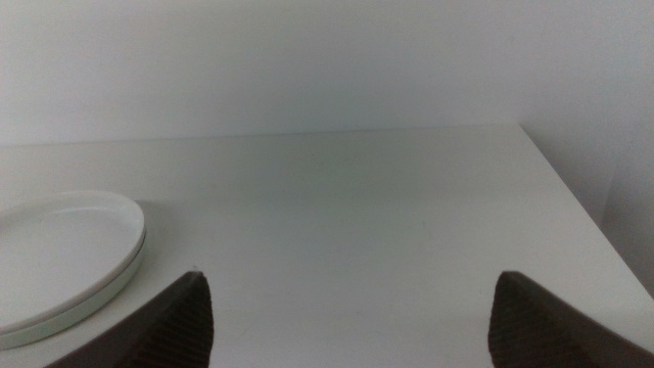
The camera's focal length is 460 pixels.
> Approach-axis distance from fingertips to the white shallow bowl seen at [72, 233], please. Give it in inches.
11.8 inches
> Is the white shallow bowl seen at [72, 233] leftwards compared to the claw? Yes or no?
yes
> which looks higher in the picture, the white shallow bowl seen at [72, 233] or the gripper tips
the white shallow bowl seen at [72, 233]
